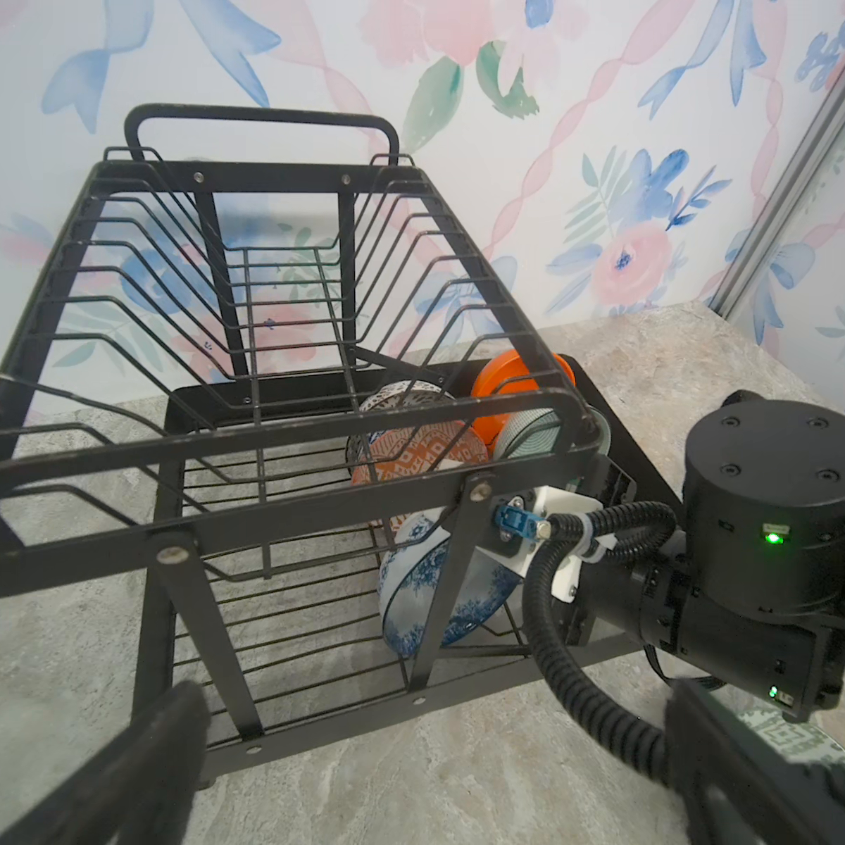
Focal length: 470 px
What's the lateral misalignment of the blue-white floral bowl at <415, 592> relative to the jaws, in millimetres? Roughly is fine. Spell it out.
left: eleven millimetres
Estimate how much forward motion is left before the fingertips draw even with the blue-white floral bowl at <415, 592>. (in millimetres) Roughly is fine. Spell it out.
one hundred seventy-three millimetres
